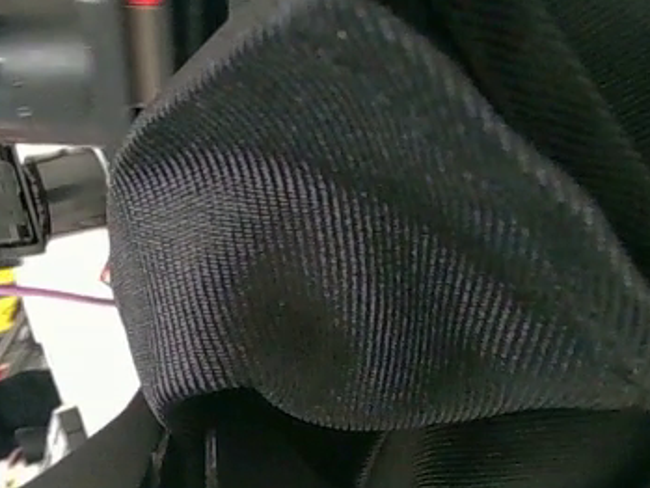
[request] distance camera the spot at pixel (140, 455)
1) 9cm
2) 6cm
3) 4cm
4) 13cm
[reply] 1
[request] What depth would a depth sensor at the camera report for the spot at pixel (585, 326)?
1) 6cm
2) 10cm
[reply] 2
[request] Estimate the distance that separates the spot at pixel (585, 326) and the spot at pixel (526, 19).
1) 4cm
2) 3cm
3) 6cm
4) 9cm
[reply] 1
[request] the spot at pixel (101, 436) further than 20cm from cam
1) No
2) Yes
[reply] 1
